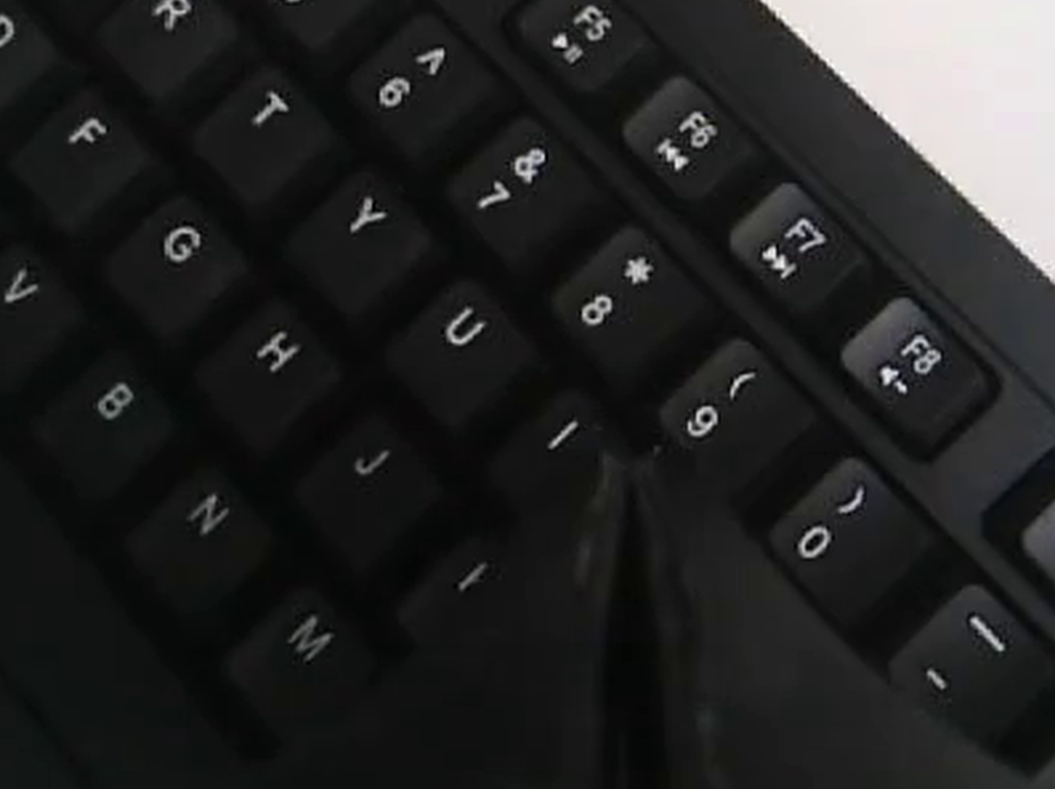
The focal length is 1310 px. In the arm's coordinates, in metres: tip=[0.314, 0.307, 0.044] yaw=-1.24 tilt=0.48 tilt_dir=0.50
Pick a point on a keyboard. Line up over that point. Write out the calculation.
Keyboard: pixel (158, 118)
Going straight down, the gripper lands at: (642, 571)
Error right in the image ≈ -0.063 m
Error up in the image ≈ 0.054 m
Image right, in the arm's axes = (cos(yaw), sin(yaw)) = (cos(-1.24), sin(-1.24)) = (0.325, -0.946)
Image up, in the arm's axes = (-sin(yaw), cos(yaw)) = (0.946, 0.325)
Move = error right × image right + error up × image up = -0.063 × (0.325, -0.946) + 0.054 × (0.946, 0.325) = (0.031, 0.077) m
New position = tip + move = (0.314, 0.307) + (0.031, 0.077) = (0.345, 0.384) m
Distance to move = √(0.031² + 0.077²) = 0.083 m
Already lined up (within 0.02 m)? 0.083 ≥ 0.02, so no
